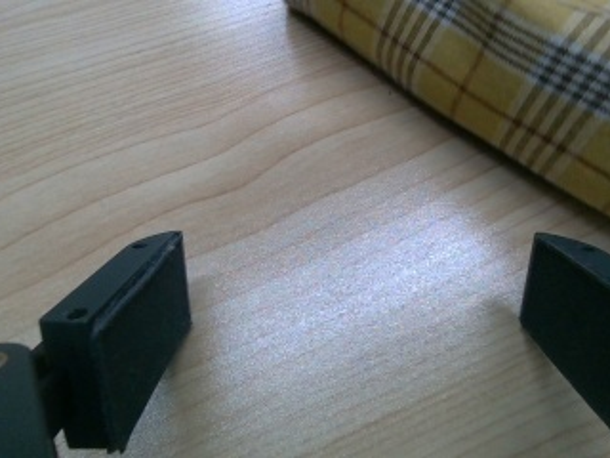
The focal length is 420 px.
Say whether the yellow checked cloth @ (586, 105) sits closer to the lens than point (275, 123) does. Yes.
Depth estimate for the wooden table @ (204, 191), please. Approx. 12.0 centimeters.
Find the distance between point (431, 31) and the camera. Approx. 11.8 centimeters.
